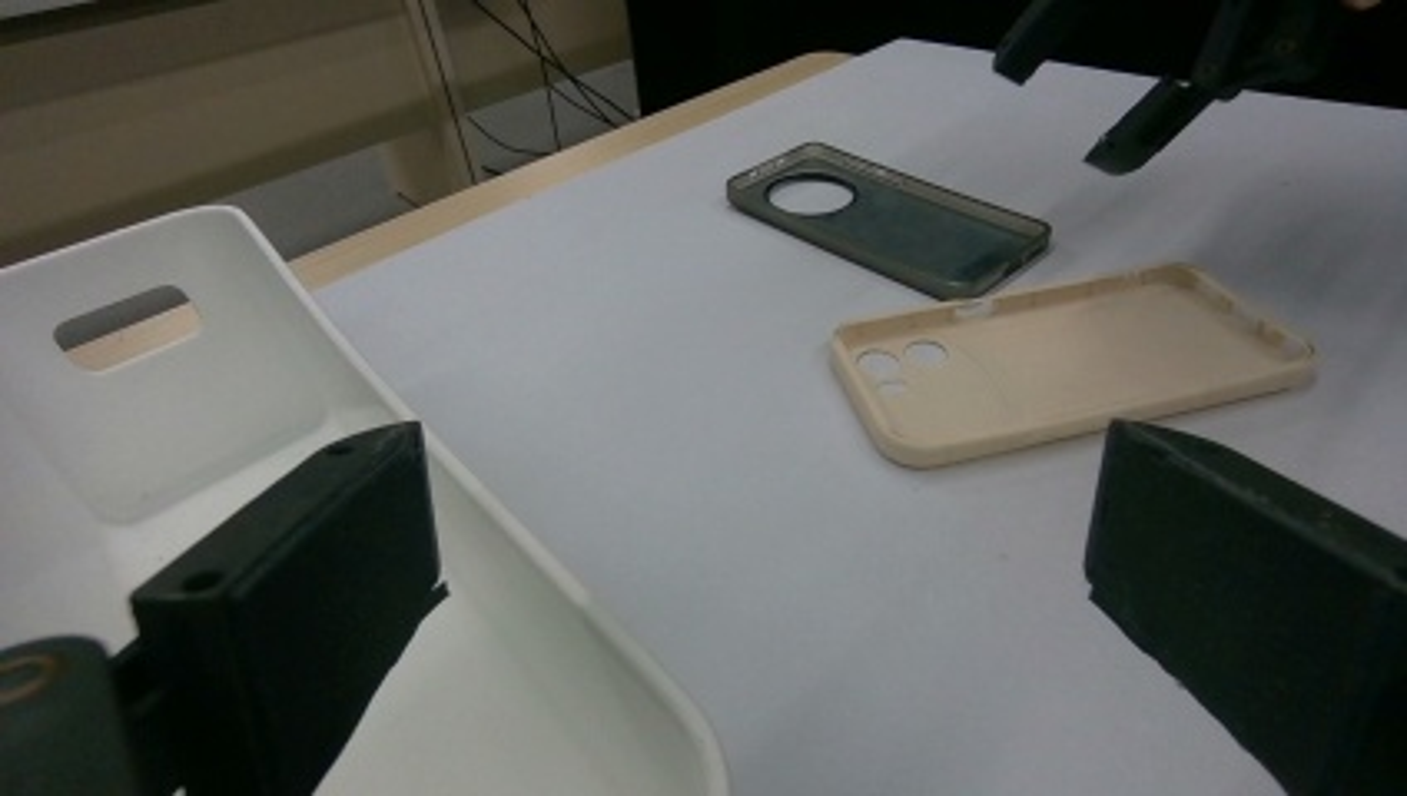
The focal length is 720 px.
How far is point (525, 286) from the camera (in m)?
0.377
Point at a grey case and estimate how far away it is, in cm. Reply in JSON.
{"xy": [887, 217], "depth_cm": 39.1}
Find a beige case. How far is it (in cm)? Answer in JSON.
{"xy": [1073, 353], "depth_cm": 29.7}
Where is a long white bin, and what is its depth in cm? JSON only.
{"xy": [250, 379], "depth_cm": 26.8}
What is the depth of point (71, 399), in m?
0.231
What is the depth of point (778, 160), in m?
0.456
